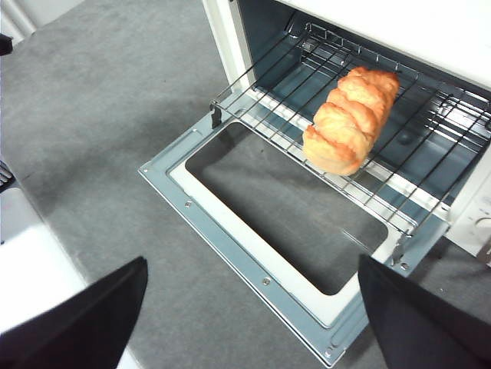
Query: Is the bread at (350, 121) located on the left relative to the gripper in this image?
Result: no
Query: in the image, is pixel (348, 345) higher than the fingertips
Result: no
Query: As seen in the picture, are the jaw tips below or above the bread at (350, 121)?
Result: below
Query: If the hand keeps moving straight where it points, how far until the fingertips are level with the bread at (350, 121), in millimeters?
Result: about 185 mm
